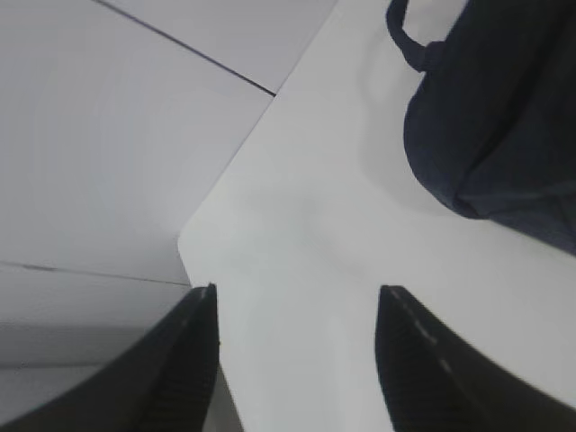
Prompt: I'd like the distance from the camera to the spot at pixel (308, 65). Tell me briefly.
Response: Measured from the camera, the spot at pixel (308, 65) is 59.5 centimeters away.

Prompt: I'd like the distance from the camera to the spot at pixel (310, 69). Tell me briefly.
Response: Measured from the camera, the spot at pixel (310, 69) is 59.0 centimeters away.

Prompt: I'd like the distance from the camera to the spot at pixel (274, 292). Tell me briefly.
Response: Measured from the camera, the spot at pixel (274, 292) is 53.8 centimeters away.

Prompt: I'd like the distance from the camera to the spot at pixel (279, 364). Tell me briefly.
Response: Measured from the camera, the spot at pixel (279, 364) is 50.3 centimeters away.

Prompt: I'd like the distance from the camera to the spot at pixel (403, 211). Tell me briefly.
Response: Measured from the camera, the spot at pixel (403, 211) is 43.8 centimeters away.

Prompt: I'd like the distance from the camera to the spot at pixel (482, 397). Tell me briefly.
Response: Measured from the camera, the spot at pixel (482, 397) is 7.4 centimeters away.

